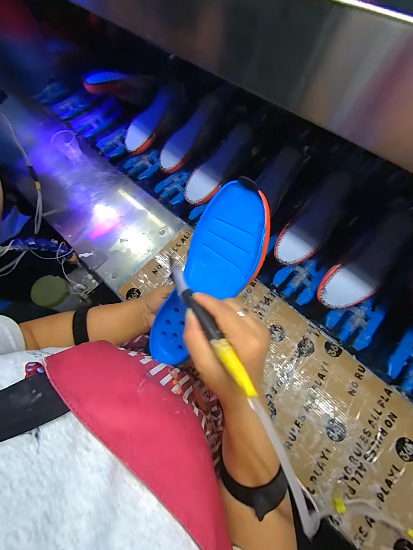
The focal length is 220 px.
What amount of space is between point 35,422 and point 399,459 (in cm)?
52.6

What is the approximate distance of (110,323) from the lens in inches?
13.64

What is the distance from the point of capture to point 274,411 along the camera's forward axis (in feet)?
1.29

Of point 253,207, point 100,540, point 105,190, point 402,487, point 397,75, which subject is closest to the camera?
point 100,540

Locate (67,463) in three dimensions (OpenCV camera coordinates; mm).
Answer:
(-95, 129, 149)

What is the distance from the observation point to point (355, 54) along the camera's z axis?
43.3cm

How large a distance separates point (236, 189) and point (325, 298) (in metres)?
0.34

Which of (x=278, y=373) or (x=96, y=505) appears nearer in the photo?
(x=96, y=505)

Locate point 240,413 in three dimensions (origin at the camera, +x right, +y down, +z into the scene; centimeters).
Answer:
(3.2, 12.7, 20.1)

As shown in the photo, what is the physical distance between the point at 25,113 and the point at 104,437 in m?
1.13

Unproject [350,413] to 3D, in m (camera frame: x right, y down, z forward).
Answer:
(0.255, 0.245, 0.387)

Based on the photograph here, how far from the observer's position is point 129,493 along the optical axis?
157mm

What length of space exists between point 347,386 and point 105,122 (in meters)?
1.00

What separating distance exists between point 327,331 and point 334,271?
0.416 feet

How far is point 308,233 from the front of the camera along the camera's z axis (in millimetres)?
498

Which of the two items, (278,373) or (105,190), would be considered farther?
(105,190)

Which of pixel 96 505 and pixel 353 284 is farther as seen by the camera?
pixel 353 284

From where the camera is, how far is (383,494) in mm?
348

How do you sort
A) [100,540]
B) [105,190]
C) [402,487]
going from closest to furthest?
[100,540]
[402,487]
[105,190]

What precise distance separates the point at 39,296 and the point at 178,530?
19.90 inches

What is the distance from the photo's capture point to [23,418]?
0.482ft

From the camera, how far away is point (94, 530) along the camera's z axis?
0.13 m

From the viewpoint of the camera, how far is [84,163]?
0.64 m
